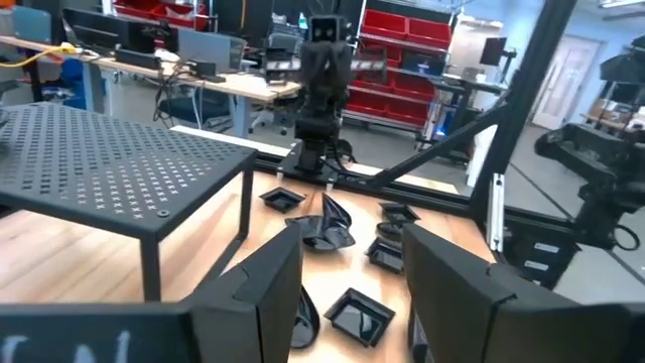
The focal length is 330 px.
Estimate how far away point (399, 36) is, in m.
3.859
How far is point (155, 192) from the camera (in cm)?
28.9
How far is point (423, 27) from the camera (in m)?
3.808
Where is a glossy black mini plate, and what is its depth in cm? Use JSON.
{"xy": [359, 316], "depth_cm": 37.0}
